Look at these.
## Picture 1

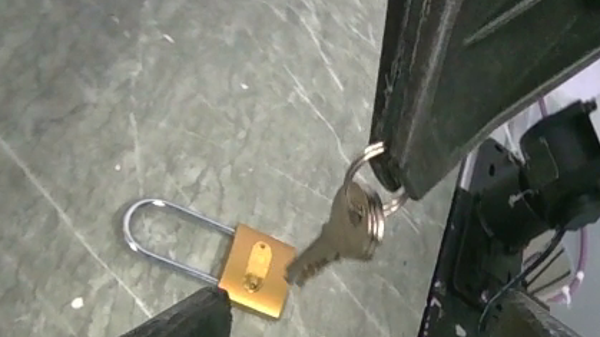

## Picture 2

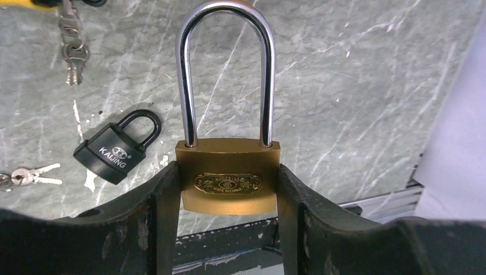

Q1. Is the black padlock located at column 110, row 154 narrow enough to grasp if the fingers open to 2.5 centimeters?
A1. no

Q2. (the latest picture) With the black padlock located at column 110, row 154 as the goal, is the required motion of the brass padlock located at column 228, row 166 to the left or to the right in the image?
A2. left

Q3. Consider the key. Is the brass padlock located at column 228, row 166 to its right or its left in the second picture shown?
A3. right

